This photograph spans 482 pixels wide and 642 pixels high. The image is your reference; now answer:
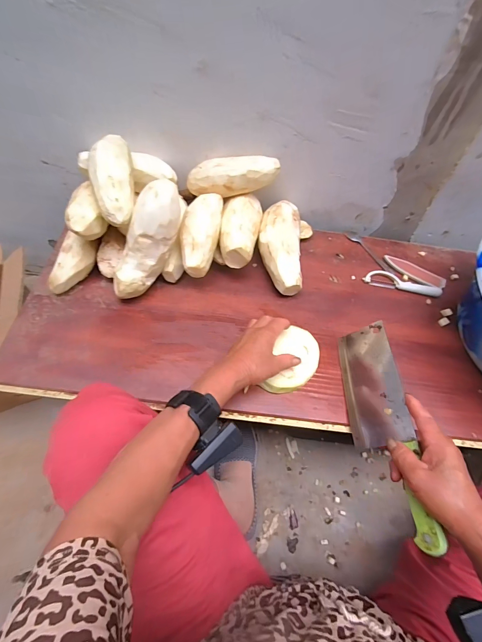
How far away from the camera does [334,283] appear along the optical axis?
56.5 cm

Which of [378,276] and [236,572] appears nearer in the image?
[236,572]

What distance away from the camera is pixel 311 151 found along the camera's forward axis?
52.3 cm

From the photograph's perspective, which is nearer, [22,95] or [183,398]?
[183,398]

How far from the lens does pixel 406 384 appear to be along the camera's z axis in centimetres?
48.9

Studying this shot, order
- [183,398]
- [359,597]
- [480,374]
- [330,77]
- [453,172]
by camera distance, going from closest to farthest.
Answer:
1. [183,398]
2. [359,597]
3. [330,77]
4. [480,374]
5. [453,172]

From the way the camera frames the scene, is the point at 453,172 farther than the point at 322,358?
Yes

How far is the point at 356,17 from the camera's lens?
391 millimetres

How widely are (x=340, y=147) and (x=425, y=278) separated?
28.5 centimetres

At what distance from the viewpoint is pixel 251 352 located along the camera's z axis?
0.390 meters

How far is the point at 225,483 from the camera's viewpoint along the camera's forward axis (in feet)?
1.814

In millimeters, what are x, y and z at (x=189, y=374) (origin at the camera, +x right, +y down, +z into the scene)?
(-78, 80, 455)

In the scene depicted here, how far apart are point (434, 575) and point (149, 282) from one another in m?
0.608

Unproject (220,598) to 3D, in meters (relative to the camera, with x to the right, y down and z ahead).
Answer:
(-0.024, 0.319, 0.348)

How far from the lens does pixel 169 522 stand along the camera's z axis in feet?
1.102

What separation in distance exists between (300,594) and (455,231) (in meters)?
0.701

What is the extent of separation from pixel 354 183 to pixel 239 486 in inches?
23.85

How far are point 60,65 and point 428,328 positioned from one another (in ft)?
2.389

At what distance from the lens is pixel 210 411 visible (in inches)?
13.18

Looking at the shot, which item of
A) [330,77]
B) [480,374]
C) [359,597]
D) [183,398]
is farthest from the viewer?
[480,374]

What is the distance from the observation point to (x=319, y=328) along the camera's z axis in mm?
514

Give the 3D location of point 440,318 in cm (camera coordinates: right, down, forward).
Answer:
(35.9, -0.4, 54.6)

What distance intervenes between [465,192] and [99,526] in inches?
29.68
